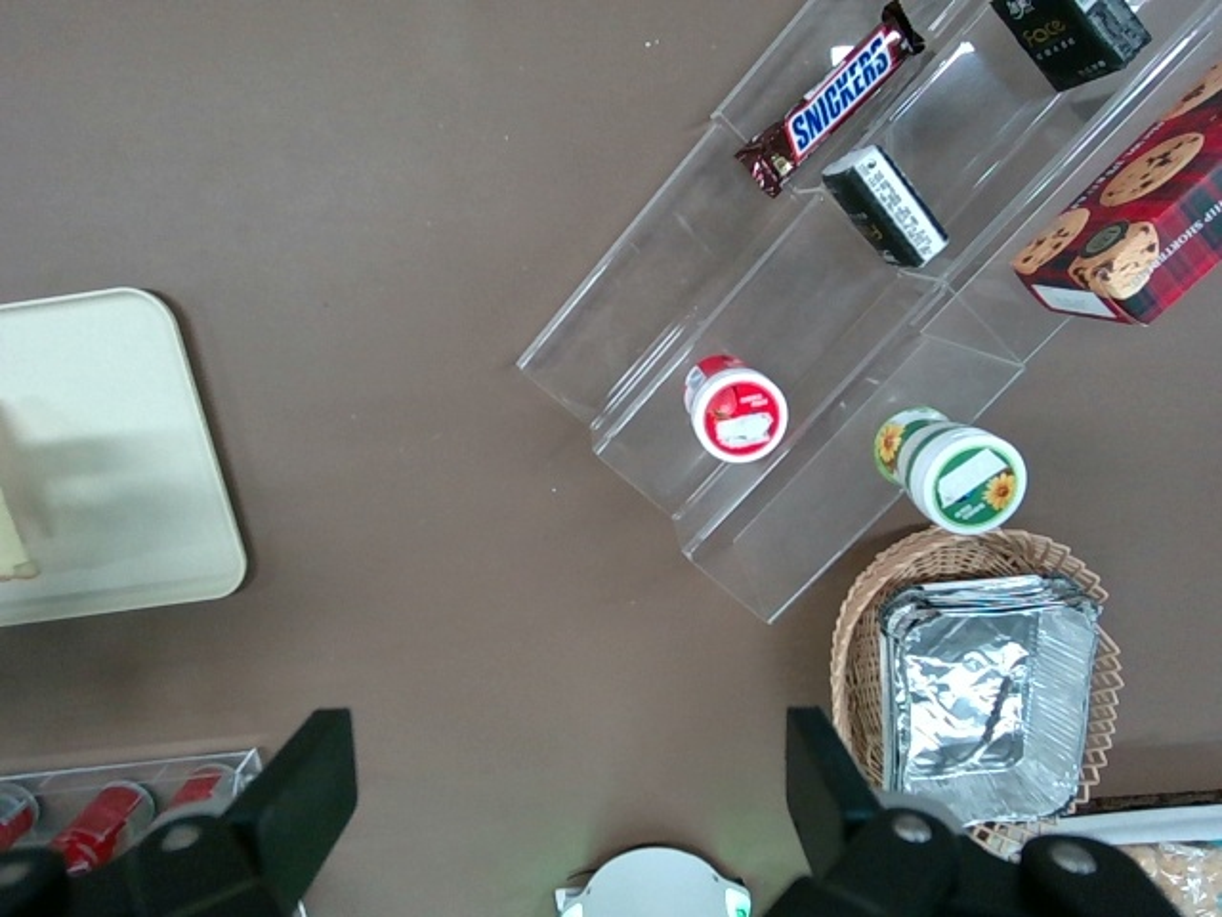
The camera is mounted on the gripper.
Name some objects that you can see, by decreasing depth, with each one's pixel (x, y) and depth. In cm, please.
- wicker basket: [930, 554], 61.9 cm
- foil-wrapped package: [986, 684], 59.5 cm
- clear plastic bin: [785, 285], 57.5 cm
- Snickers candy bar: [783, 146], 46.5 cm
- Snickers candy bar: [883, 205], 40.3 cm
- white red-lidded cup: [739, 415], 39.2 cm

